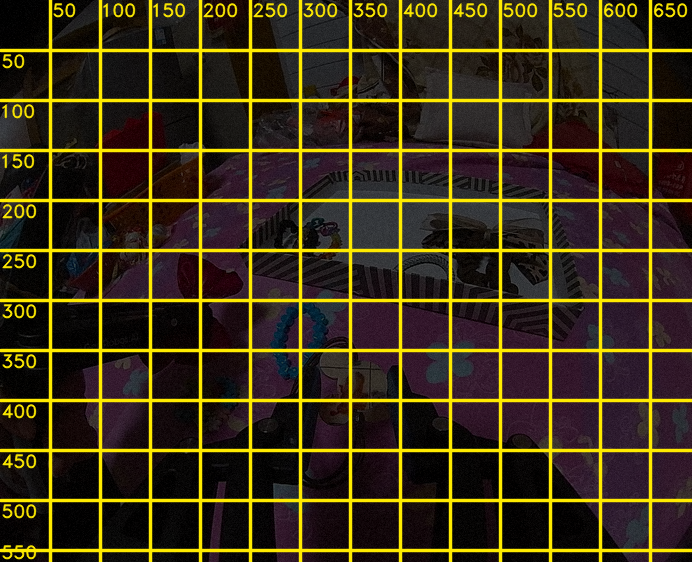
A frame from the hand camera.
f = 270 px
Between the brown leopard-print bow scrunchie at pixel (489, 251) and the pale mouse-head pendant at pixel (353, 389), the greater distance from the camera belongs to the brown leopard-print bow scrunchie.
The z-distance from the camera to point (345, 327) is 21.8 centimeters.
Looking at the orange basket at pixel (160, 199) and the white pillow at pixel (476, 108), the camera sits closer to the orange basket.
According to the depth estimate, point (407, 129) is 78.0 centimeters from the camera.
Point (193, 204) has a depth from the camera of 59.0 centimeters.
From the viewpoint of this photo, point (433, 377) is 17.2 centimeters away.
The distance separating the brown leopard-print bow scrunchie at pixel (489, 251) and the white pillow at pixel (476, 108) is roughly 80.0 centimeters.
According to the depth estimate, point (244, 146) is 137.8 centimeters from the camera.
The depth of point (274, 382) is 19.2 centimeters.
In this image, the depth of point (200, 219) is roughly 45.9 centimeters.
